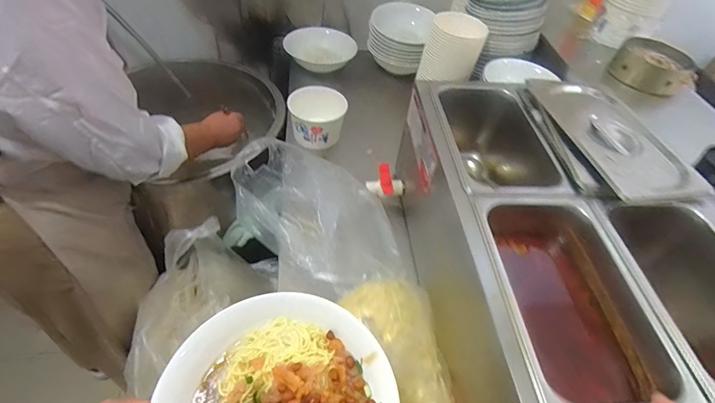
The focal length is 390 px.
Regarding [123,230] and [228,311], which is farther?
[123,230]

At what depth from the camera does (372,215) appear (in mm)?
660

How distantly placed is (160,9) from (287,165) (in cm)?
105.9

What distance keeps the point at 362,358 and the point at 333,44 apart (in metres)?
0.93

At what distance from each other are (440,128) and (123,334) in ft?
2.56

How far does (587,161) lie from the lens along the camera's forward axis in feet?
1.77

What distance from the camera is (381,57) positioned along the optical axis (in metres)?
1.09

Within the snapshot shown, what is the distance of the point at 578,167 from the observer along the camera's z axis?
0.54 m

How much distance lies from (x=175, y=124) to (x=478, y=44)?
62.5 cm

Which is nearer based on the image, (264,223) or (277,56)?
(264,223)

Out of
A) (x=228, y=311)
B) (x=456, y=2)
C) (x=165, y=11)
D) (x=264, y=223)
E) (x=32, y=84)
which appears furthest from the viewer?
(x=165, y=11)

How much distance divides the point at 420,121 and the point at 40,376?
5.286ft

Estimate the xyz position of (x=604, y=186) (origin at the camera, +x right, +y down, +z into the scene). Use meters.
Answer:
(0.328, -0.020, 0.514)

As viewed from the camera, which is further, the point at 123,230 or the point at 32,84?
the point at 123,230

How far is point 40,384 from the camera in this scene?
136.9 centimetres

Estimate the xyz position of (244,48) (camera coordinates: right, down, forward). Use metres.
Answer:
(-0.328, -0.443, 1.121)

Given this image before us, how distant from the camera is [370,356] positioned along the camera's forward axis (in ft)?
1.14

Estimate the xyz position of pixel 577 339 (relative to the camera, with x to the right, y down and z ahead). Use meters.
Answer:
(0.263, 0.164, 0.461)

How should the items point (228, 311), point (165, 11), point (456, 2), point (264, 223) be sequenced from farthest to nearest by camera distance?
point (165, 11)
point (456, 2)
point (264, 223)
point (228, 311)

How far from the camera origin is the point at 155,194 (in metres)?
0.74

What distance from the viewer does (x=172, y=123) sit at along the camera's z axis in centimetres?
65.1

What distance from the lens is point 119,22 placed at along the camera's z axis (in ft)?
4.09

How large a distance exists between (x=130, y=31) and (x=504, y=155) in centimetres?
130.4
